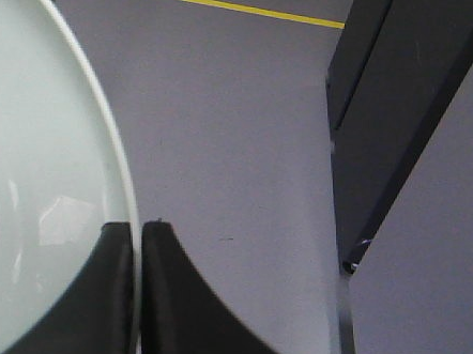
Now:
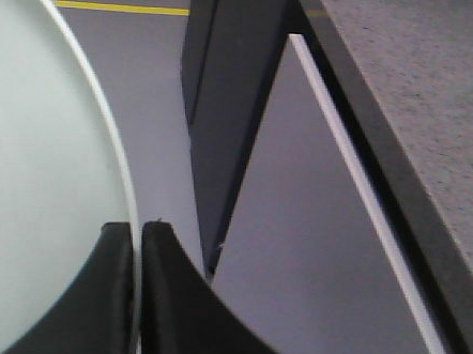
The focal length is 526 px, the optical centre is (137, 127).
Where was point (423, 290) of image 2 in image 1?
out of view
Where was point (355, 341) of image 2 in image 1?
out of view
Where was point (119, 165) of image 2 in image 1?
moved
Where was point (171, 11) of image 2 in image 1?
[320, 22]
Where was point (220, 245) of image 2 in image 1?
[365, 241]
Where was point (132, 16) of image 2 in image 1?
[278, 23]
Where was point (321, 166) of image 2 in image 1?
out of view
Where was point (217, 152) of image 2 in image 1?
[371, 152]
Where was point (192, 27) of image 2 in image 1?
[348, 36]
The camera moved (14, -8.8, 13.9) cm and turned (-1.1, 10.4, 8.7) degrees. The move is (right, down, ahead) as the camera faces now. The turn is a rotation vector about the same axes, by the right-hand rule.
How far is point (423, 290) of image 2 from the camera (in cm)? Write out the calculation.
Same point in image 1: out of view, so can't triangulate
Depth by eye: about 41.5 cm
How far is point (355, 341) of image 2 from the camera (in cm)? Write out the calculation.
Same point in image 1: out of view, so can't triangulate
Depth by eye: about 49.4 cm
